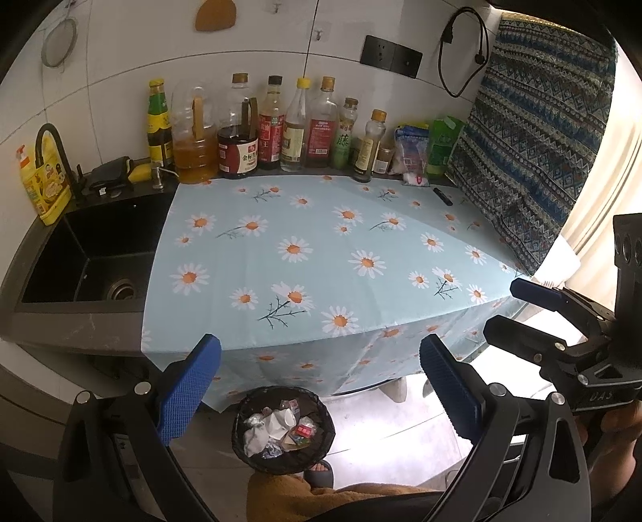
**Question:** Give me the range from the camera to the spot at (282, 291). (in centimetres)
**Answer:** That's 37.4 cm.

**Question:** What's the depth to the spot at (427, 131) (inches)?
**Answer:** Close to 24.7 in.

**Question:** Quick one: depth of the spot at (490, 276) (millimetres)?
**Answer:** 482 mm from the camera.

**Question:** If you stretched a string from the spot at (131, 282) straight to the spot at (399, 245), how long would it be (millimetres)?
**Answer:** Just about 692 mm.

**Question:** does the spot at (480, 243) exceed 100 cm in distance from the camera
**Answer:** No

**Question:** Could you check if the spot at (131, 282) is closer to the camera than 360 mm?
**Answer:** No

